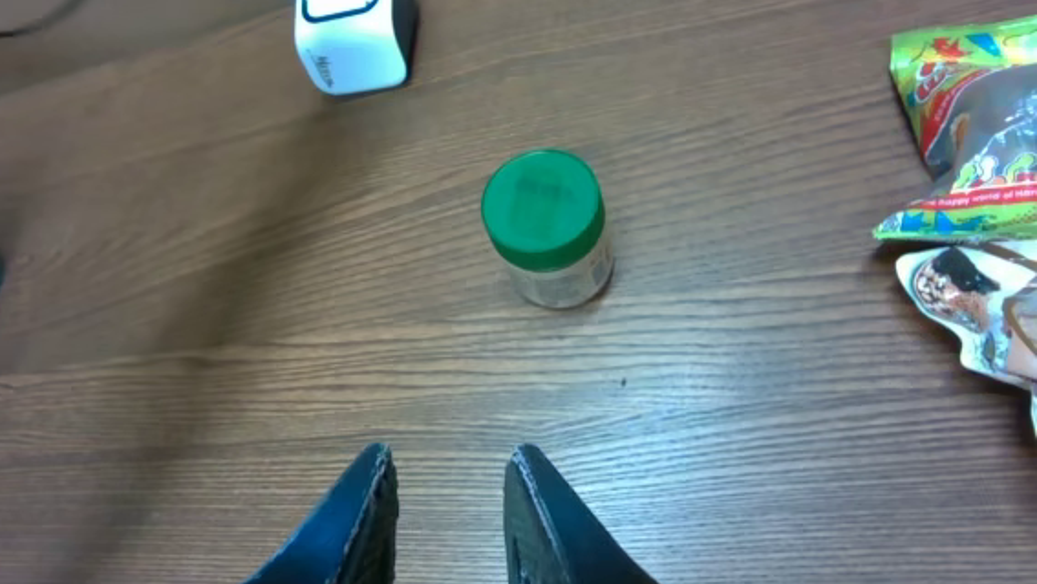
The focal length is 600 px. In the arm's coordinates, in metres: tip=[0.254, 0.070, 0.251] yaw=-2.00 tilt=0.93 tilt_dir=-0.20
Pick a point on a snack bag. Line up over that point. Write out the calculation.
Snack bag: pixel (961, 66)
Going straight down, the gripper lands at: (593, 532)
Error right in the picture ≈ 0.225 m
Error up in the picture ≈ 0.227 m
Picture right, in the arm's axes = (cos(yaw), sin(yaw)) = (cos(-2.00), sin(-2.00)) = (-0.416, -0.909)
Picture up, in the arm's axes = (-sin(yaw), cos(yaw)) = (0.909, -0.416)
Move = error right × picture right + error up × picture up = 0.225 × (-0.416, -0.909) + 0.227 × (0.909, -0.416) = (0.113, -0.299) m
New position = tip + move = (0.254, 0.070) + (0.113, -0.299) = (0.367, -0.229) m
Length of the move = √(0.113² + (-0.299)²) = 0.320 m
Lined up before the move (within 0.02 m)? 0.320 ≥ 0.02, so no
